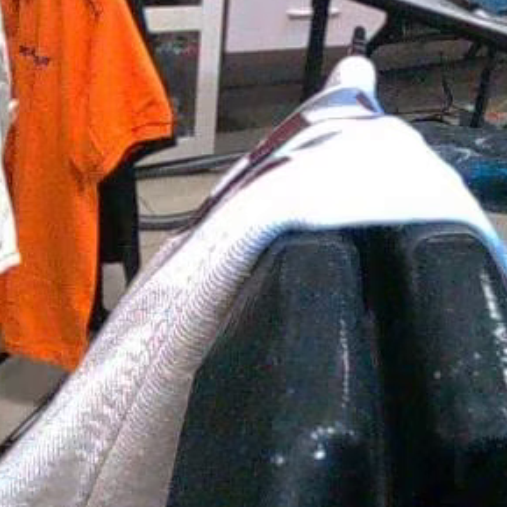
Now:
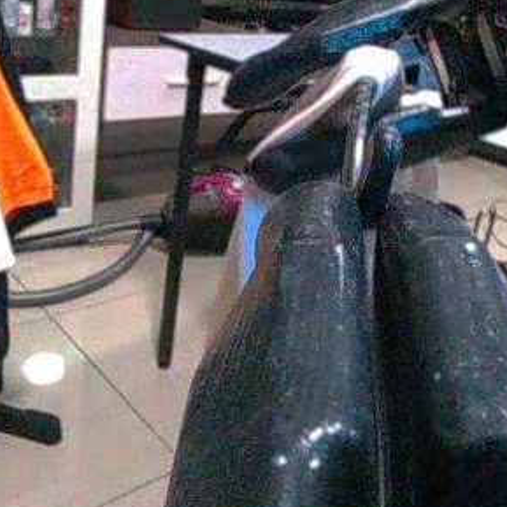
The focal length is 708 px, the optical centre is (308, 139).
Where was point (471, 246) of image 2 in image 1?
on the gripper
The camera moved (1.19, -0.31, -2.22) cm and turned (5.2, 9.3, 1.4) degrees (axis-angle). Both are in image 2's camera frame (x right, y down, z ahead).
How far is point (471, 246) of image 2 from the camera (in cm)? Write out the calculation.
Same point in image 1: it moves with the camera, so can't triangulate
Estimated depth ~ 7.9 cm
